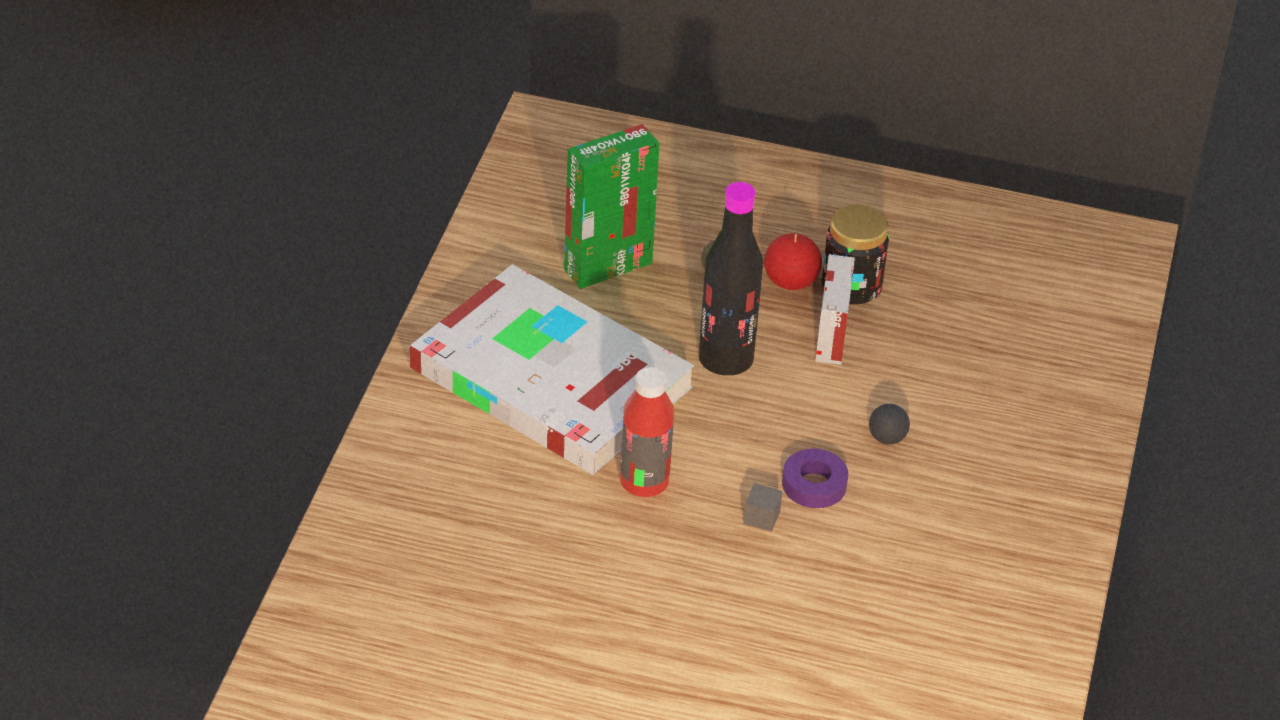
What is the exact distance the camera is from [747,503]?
276.1cm

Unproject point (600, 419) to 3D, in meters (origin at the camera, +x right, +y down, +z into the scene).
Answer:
(-0.041, 0.061, 2.837)

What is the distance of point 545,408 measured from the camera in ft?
9.334

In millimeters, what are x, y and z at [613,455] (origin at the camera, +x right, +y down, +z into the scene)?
(-27, 99, 2843)

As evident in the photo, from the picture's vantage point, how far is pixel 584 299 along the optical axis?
118.75 inches

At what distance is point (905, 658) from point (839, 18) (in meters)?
0.882

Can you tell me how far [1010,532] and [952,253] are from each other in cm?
42.7

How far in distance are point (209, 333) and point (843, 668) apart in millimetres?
1500

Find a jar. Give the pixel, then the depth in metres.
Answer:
[861, 244], 2.964 metres

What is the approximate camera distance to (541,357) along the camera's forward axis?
2900 millimetres

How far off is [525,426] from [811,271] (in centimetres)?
38.2

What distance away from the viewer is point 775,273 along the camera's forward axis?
3.011 metres

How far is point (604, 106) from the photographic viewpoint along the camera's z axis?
11.137 ft

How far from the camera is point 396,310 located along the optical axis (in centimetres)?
392.3

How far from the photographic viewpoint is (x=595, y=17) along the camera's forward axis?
330.7 cm

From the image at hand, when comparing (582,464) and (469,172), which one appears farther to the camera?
(469,172)

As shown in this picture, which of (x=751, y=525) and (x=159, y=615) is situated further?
(x=159, y=615)

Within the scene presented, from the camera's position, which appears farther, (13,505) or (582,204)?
(13,505)
